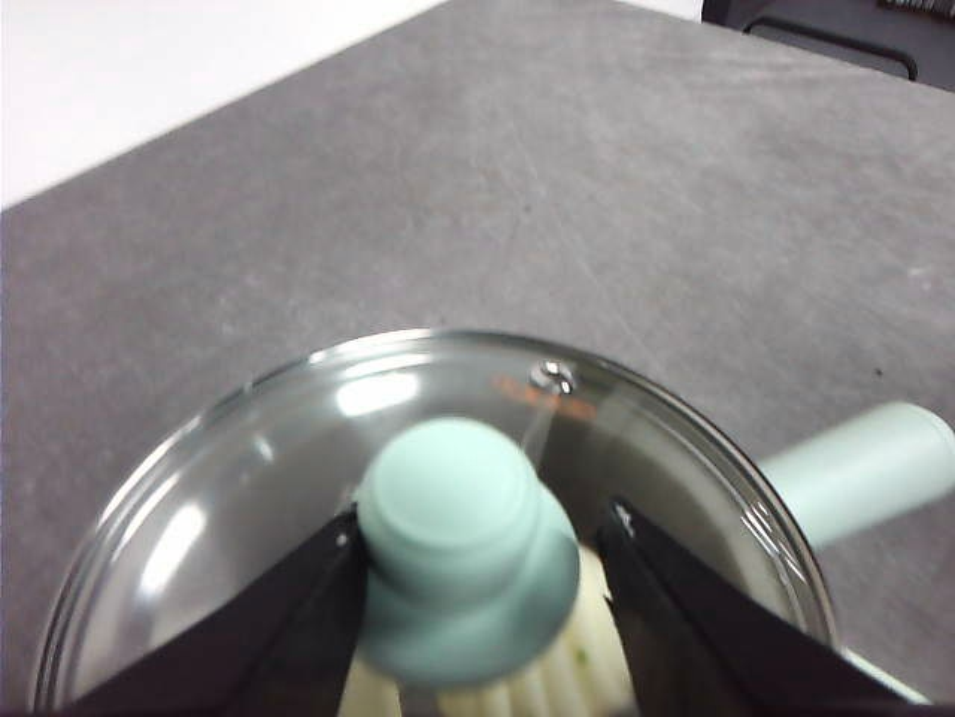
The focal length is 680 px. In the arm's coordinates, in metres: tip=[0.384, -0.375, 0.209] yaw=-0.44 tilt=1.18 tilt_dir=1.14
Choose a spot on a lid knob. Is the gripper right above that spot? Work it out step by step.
Lid knob: pixel (466, 545)
Where the gripper would land: (494, 522)
Gap right in the image ~ -0.005 m
Gap up in the image ~ -0.011 m
Image right, in the arm's axes = (cos(yaw), sin(yaw)) = (cos(-0.44), sin(-0.44)) = (0.905, -0.426)
Image up, in the arm's axes = (-sin(yaw), cos(yaw)) = (0.426, 0.905)
Move = gap right * image right + gap up * image up = -0.005 * (0.905, -0.426) + (-0.011) * (0.426, 0.905) = (-0.009, -0.008) m
New position = tip + move = (0.384, -0.375) + (-0.009, -0.008) = (0.375, -0.383) m
Distance to move = sqrt((-0.009)**2 + (-0.008)**2) = 0.012 m
Lined up (within 0.02 m)? 0.012 < 0.02, so yes
